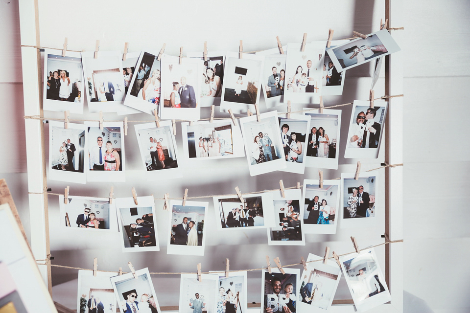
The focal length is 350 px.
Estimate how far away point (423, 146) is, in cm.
51.2
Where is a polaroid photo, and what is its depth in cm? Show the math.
Position in the image: (363, 50)
Edge pixels: (331, 59), (394, 40)
Span in pixels = sqrt((394 - 331)**2 + (59 - 40)**2) = 66 px
Physical span ~ 8.5 cm
Depth = focal length * physical span / span in pixels = 350 * 8.5 / 66 = 45.1 cm
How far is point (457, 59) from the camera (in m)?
0.50
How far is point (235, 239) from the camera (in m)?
0.51
